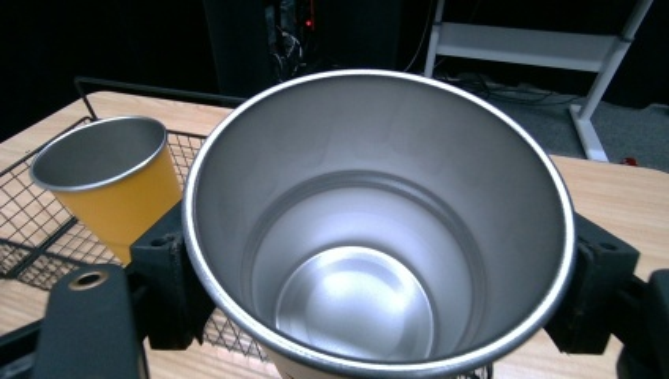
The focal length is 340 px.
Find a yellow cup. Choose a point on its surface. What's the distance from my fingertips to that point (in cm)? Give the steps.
Where the fingertips would meet: at (360, 215), depth ≈ 11.2 cm
Yellow cup: at (103, 168), depth ≈ 26.7 cm
Ahead = object depth - fingertip depth = 26.7 - 11.2 = 15.5 cm
Right of the fingertips ≈ -19.0 cm
Down from the fingertips ≈ -2.6 cm
Total distance = √(ahead² + right² + down²) = √(15.5² + (-19.0)² + (-2.6)²) = 24.7 cm
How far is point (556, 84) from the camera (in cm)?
178.4
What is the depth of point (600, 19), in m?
1.494
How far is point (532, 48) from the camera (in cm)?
139.8
